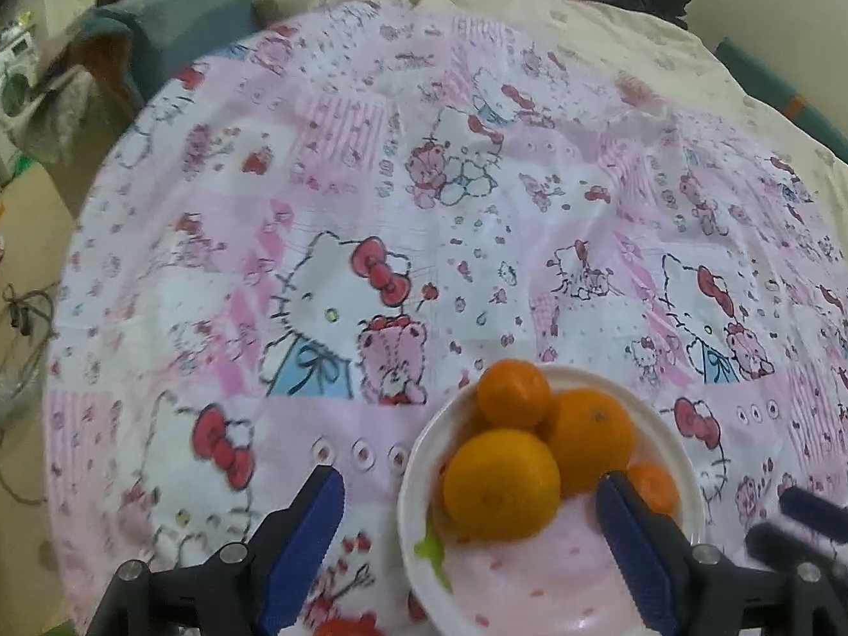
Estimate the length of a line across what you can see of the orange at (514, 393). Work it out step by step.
Physical size ≈ 4.2 cm
Edges: (477, 388), (551, 398)
Apparent size = sqrt((551 - 477)^2 + (398 - 388)^2) = 75 px
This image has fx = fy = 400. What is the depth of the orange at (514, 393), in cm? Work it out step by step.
Distance from the camera = focal length * physical size / apparent size = 400 * 4.2 / 75 = 22.4 cm
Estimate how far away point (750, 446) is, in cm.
26.6
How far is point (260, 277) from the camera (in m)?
0.238
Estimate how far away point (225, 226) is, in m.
0.242
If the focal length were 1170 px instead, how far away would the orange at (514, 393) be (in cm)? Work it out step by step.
Distance from the camera = focal length * physical size / apparent size = 1170 * 4.2 / 75 = 65.5 cm
